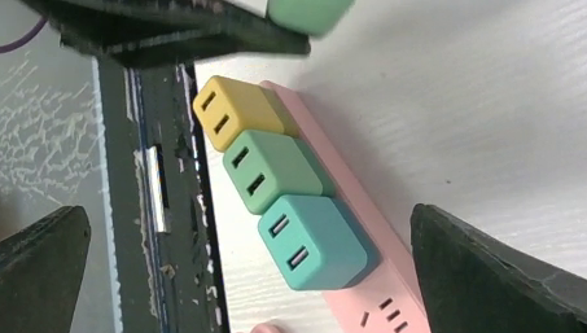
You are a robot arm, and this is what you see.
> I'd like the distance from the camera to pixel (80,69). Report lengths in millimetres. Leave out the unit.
530
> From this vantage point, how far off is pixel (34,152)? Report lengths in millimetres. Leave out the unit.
581
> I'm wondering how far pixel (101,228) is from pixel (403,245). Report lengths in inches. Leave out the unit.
11.5
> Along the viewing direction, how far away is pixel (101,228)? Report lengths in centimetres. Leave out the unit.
48.2
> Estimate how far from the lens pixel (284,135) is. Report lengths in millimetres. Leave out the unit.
297
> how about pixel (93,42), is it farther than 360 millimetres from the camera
no
